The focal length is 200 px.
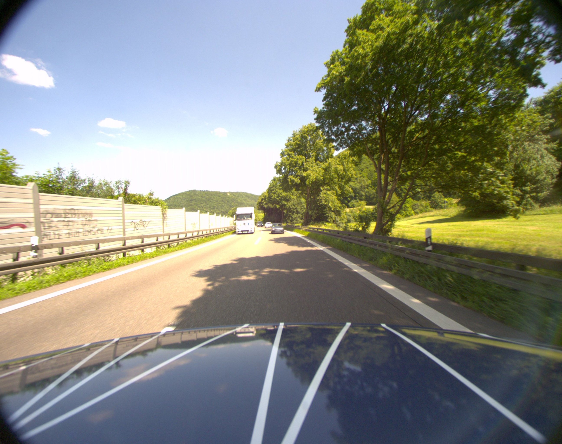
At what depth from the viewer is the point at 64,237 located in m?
8.11

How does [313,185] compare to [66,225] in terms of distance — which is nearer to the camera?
[66,225]

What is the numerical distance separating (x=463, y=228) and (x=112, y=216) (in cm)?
3196

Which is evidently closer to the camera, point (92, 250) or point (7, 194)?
point (7, 194)

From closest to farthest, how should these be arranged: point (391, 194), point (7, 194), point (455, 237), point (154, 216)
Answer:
1. point (7, 194)
2. point (391, 194)
3. point (154, 216)
4. point (455, 237)

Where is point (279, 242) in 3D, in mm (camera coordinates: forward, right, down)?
(16224, -233, 1462)

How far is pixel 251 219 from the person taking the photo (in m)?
28.3

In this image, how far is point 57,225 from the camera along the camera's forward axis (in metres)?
7.85

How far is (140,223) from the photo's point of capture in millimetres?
12635

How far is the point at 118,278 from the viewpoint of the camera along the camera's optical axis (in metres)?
6.72

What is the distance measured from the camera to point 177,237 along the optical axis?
48.4ft

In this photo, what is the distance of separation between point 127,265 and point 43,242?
274 centimetres

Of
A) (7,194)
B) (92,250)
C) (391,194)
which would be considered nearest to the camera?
(7,194)

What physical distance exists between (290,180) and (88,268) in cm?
2568

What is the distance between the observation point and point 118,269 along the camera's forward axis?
800cm

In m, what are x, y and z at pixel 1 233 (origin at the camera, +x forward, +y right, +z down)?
(6.25, -8.89, 0.29)

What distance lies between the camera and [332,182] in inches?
1240

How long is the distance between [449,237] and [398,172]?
10.4 meters

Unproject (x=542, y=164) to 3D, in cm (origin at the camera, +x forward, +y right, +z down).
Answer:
(2397, 3161, -719)

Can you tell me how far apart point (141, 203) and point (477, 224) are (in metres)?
33.8

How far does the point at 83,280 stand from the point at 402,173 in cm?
1704

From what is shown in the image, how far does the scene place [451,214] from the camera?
122 ft

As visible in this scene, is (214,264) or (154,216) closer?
(214,264)
